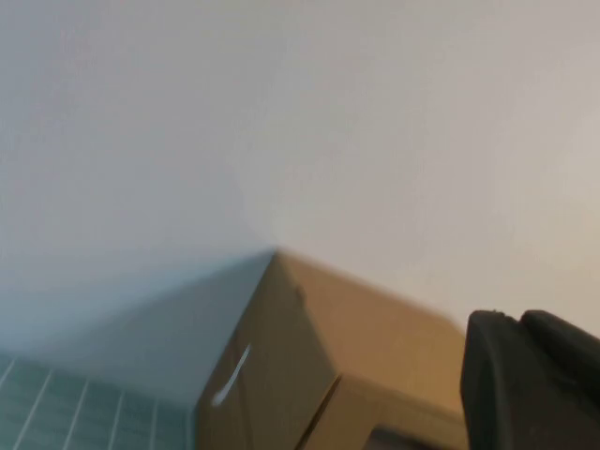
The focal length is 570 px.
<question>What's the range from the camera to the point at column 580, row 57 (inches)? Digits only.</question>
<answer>26.3</answer>
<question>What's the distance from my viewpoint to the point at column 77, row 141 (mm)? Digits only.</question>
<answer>626</answer>
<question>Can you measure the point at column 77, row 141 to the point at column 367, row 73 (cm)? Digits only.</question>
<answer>32.7</answer>
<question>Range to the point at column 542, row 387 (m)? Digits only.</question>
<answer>0.084</answer>
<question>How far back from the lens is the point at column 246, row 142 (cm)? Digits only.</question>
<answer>65.0</answer>
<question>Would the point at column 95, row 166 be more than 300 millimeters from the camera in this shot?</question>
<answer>yes</answer>
